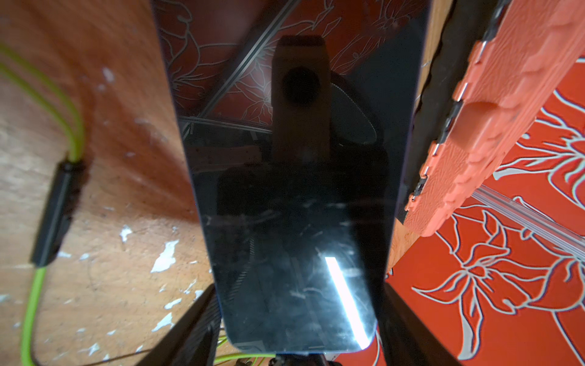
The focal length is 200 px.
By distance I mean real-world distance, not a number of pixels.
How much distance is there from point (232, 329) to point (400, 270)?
0.717 metres

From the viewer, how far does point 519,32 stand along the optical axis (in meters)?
0.102

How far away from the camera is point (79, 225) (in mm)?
72

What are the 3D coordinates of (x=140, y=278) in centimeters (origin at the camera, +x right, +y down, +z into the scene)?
(-7.5, 4.6, 9.9)

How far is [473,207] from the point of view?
641mm

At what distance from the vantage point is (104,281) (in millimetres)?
89

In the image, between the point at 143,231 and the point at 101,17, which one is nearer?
the point at 101,17

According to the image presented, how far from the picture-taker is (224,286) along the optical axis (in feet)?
0.259

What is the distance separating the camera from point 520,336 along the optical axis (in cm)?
49.3

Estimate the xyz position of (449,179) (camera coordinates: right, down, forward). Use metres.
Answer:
(0.120, 0.002, 0.160)

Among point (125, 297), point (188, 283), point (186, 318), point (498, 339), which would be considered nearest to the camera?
point (186, 318)

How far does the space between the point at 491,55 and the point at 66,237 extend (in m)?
0.209

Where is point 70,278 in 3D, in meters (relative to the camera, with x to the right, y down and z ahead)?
(-0.087, 0.037, 0.079)

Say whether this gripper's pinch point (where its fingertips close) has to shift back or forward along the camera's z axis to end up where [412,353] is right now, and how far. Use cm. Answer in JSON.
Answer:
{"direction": "back", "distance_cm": 2.8}

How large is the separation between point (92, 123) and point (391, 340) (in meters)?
0.125

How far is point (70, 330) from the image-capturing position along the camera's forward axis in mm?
90

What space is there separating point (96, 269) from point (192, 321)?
4.8 centimetres

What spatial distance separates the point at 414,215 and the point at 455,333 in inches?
22.88

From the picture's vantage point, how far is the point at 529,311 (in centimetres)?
50.4

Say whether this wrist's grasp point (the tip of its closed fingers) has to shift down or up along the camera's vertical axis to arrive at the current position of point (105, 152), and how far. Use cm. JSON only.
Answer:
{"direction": "up", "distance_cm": 5.8}

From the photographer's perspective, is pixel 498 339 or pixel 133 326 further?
pixel 498 339

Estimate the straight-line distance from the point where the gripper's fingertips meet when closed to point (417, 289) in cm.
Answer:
69.6

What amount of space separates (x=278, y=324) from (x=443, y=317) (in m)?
0.707

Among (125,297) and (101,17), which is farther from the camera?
(125,297)

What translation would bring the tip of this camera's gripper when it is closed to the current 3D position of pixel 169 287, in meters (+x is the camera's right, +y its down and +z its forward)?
(-0.070, 0.007, 0.018)

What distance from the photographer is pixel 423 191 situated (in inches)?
7.11

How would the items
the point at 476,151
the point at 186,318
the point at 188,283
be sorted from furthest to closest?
the point at 476,151 > the point at 188,283 > the point at 186,318
